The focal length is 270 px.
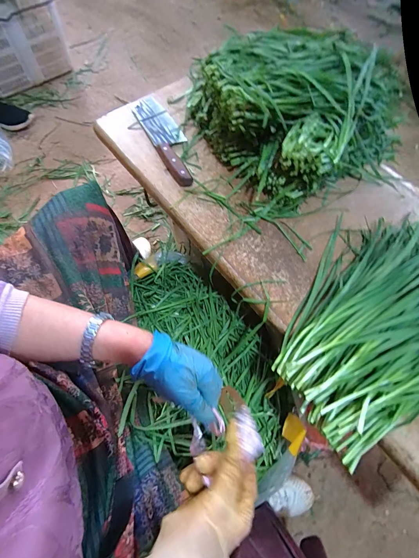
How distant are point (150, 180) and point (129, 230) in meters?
0.449

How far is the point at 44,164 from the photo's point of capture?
112.6 cm

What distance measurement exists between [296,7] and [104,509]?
7.370ft

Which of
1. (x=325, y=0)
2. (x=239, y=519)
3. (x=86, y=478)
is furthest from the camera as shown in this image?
(x=325, y=0)

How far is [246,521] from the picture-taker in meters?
0.264

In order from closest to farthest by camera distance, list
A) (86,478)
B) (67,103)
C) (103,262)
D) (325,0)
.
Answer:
(86,478), (103,262), (67,103), (325,0)

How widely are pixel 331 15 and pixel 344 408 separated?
2146 millimetres

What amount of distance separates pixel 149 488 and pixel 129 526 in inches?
2.38

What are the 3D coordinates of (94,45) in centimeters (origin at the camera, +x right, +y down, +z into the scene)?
(-61.6, -125.9, 146.5)

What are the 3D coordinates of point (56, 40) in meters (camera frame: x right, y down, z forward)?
(-0.683, -1.062, 1.214)

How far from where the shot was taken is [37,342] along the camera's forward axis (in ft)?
0.914

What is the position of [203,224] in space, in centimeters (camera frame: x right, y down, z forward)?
(-1.2, -10.8, 53.5)

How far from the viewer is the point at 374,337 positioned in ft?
1.261

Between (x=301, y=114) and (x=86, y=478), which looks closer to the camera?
(x=86, y=478)

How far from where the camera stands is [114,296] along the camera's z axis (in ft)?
1.733

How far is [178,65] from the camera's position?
1.387 meters

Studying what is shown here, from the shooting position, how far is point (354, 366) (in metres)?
0.371

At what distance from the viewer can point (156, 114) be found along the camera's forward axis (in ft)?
2.126

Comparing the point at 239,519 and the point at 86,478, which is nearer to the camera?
the point at 239,519

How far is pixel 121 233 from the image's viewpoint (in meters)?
0.609

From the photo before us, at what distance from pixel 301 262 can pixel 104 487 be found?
1.478 feet

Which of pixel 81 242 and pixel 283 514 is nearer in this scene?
pixel 81 242

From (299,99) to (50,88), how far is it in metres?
1.389
